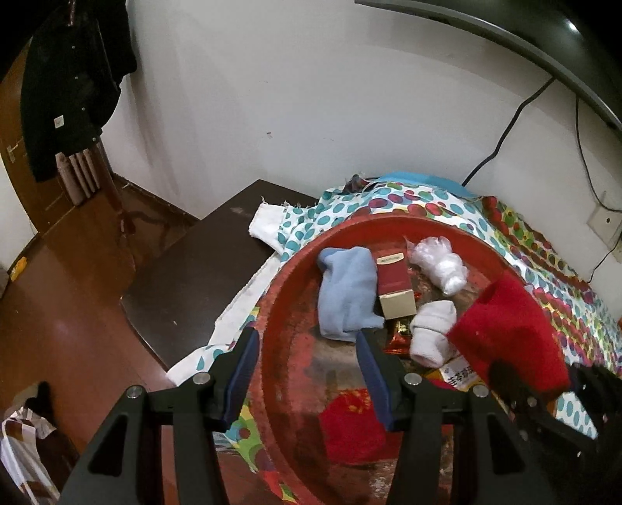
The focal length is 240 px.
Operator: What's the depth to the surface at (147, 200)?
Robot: Around 48.6 inches
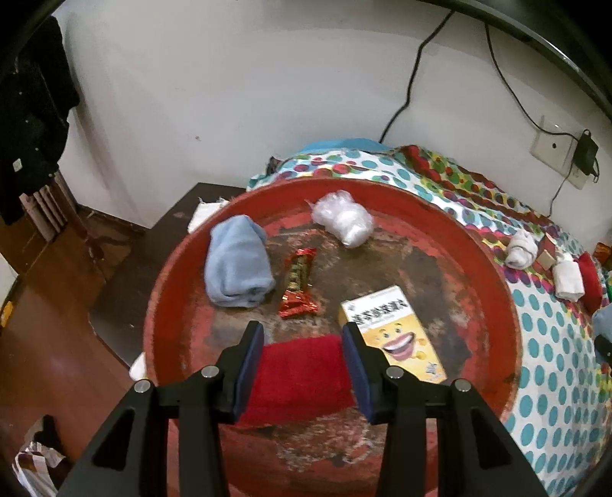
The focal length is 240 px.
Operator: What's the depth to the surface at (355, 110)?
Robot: Around 13.3 inches
